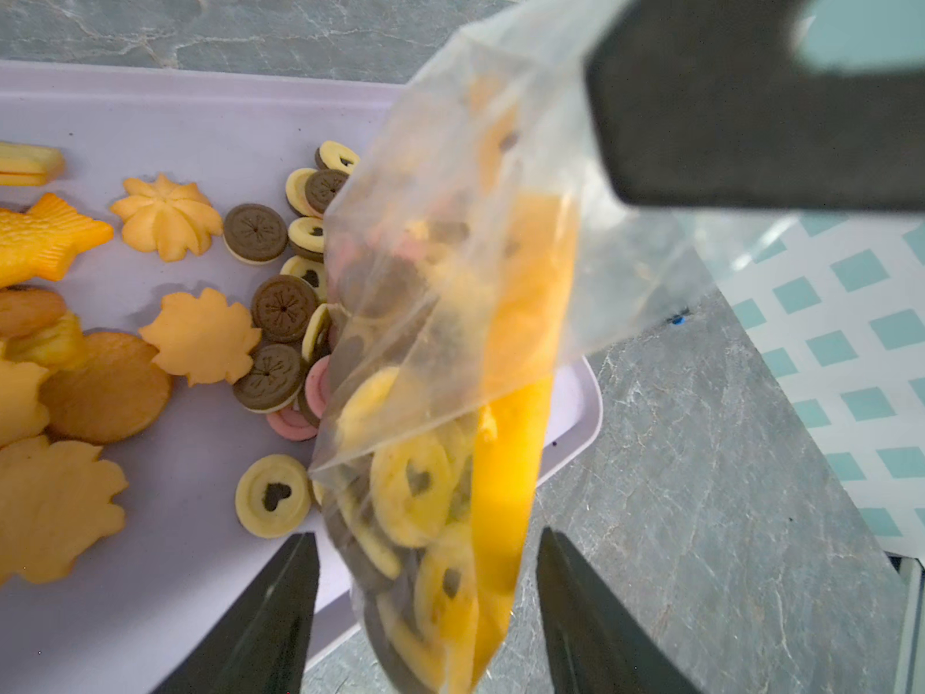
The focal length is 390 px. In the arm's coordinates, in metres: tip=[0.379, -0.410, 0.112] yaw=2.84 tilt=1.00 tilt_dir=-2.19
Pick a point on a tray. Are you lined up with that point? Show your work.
Tray: at (93, 632)
Spot straight below the gripper: (424, 556)
Offset right in the picture ≈ -0.078 m
Offset up in the picture ≈ -0.023 m
Picture right, in the arm's axes = (cos(yaw), sin(yaw)) = (cos(2.84), sin(2.84)) = (-0.955, 0.297)
Picture up, in the arm's axes = (-sin(yaw), cos(yaw)) = (-0.297, -0.955)
Move = offset right × picture right + offset up × picture up = -0.078 × (-0.955, 0.297) + (-0.023) × (-0.297, -0.955) = (0.081, -0.001) m
Goal = tip + move = (0.379, -0.410) + (0.081, -0.001) = (0.460, -0.411) m
Distance to move = √(0.081² + (-0.001)²) = 0.081 m
Lined up (within 0.02 m)? 0.081 ≥ 0.02, so no
